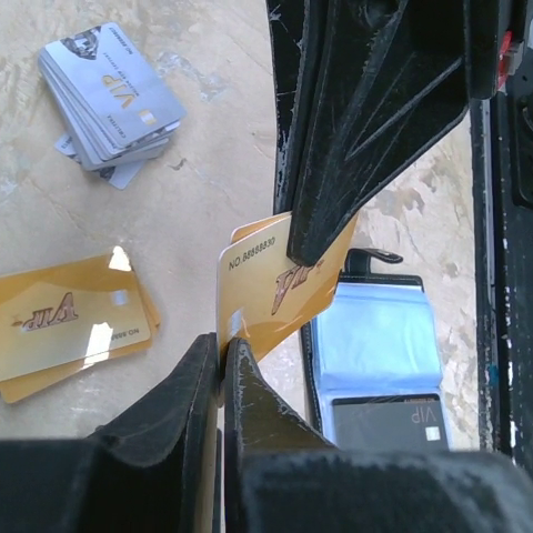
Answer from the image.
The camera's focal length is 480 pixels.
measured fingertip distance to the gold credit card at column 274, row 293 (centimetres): 3
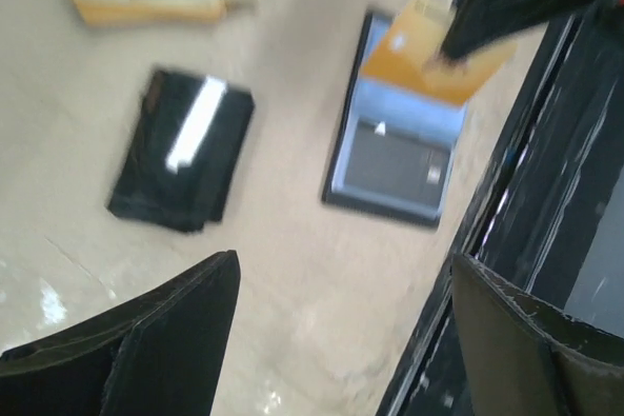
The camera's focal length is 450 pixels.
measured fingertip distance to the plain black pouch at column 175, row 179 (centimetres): 18
